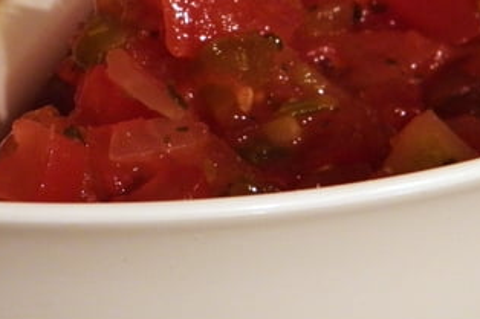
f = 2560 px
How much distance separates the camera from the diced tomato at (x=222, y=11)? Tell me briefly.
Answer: About 375mm.
